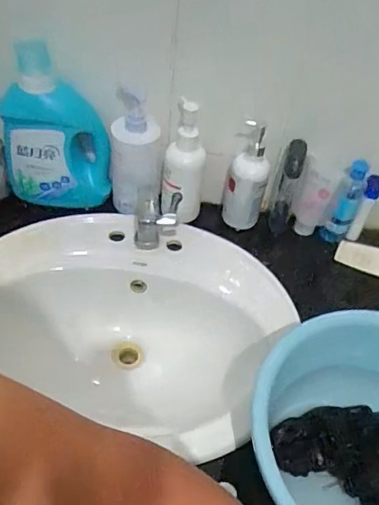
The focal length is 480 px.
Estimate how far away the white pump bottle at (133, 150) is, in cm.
83.3
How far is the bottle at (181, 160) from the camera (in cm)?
83.9
